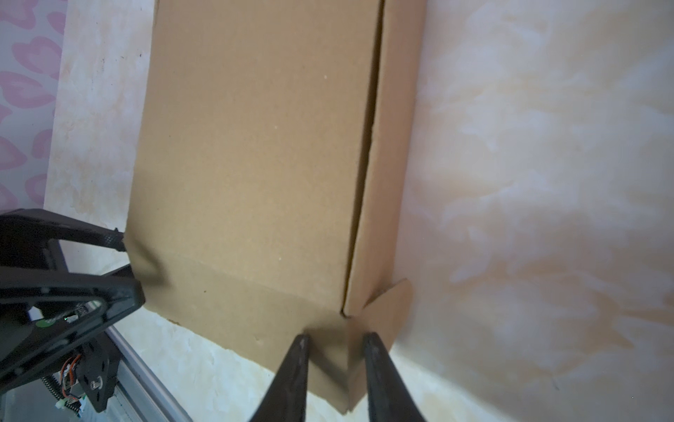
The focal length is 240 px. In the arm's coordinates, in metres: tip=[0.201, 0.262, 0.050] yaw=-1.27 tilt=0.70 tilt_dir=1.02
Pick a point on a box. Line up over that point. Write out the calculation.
Box: pixel (272, 159)
Going straight down, the gripper lands at: (332, 347)
Error right in the picture ≈ -0.021 m
Error up in the picture ≈ 0.071 m
Picture right, in the arm's axes = (cos(yaw), sin(yaw)) = (cos(-1.27), sin(-1.27)) = (0.296, -0.955)
Picture up, in the arm's axes = (-sin(yaw), cos(yaw)) = (0.955, 0.296)
Move = error right × picture right + error up × picture up = -0.021 × (0.296, -0.955) + 0.071 × (0.955, 0.296) = (0.062, 0.041) m
Goal = tip + move = (0.201, 0.262) + (0.062, 0.041) = (0.263, 0.303) m
Length of the move = √(0.062² + 0.041²) = 0.074 m
Lined up before the move (within 0.02 m)? 0.074 ≥ 0.02, so no
